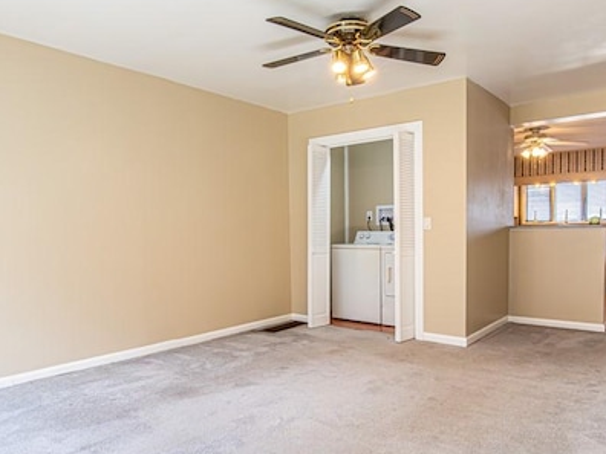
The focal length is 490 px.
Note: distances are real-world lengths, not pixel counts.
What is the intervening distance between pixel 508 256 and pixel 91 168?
446cm

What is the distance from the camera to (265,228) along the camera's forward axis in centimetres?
552

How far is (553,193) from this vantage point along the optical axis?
30.5 ft

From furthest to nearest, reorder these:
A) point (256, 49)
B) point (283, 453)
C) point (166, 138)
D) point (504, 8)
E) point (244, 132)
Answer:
point (244, 132) → point (166, 138) → point (256, 49) → point (504, 8) → point (283, 453)

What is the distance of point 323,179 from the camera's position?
571 centimetres

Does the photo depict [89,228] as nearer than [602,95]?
Yes

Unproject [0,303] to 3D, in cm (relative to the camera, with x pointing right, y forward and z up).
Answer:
(-210, 339, -54)

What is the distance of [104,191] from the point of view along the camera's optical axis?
404 cm

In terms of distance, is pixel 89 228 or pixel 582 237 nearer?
pixel 89 228

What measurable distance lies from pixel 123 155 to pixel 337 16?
213 cm

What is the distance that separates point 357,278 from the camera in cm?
572

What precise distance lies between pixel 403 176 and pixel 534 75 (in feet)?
4.82

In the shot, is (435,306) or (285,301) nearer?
(435,306)

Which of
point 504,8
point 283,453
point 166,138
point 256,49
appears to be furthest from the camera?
point 166,138

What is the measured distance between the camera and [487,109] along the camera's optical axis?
4983 mm

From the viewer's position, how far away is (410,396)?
3.08 meters

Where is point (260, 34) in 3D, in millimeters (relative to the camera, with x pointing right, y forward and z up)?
(-295, 3527, 1357)

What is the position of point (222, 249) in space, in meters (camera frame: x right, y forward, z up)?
(-0.82, 5.01, -0.24)

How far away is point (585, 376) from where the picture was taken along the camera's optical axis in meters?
3.45

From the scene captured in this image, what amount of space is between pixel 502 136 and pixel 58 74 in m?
4.37

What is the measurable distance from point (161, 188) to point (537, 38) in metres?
3.29

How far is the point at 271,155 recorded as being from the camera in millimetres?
5647

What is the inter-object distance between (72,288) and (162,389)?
3.77 ft
